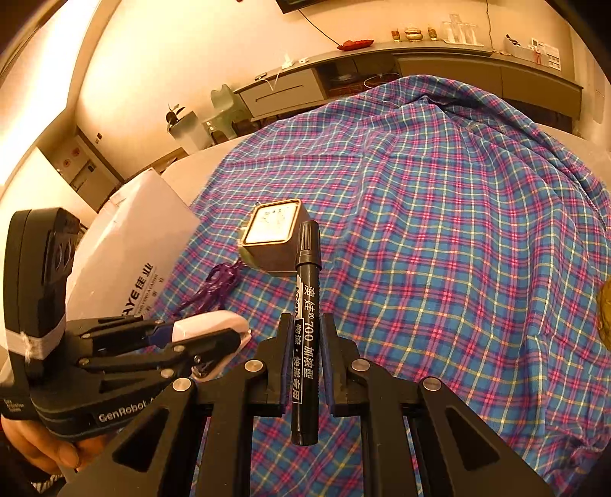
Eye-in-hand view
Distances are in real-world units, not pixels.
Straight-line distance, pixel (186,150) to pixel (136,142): 1.69 m.
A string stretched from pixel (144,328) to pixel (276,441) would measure 0.13 m.
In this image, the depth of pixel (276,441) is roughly 0.13 m.
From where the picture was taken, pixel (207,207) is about 0.33 m away.
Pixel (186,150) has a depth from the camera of 2.05 m.
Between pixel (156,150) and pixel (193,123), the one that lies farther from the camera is pixel (156,150).
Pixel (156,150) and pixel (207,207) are 3.54 m apart.
